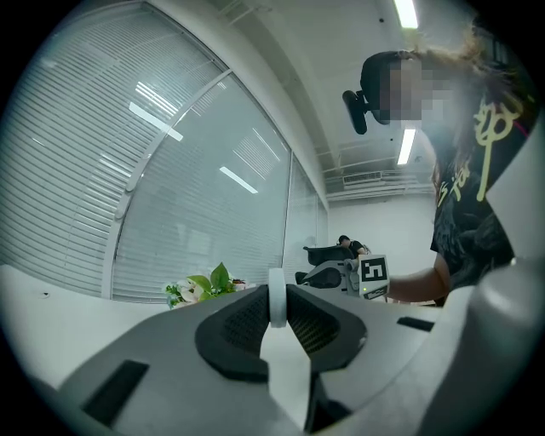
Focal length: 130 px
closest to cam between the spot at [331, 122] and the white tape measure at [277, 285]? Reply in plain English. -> Should be the white tape measure at [277, 285].
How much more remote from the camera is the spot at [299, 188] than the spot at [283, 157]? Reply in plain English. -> 0.9 feet.
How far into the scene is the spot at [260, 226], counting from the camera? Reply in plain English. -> Around 3.0 feet.
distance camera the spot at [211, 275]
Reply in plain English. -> Depth: 0.9 feet.
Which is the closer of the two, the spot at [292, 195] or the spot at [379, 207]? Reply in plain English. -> That's the spot at [292, 195].
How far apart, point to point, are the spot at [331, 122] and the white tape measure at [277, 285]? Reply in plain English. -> Roughly 9.0 feet.
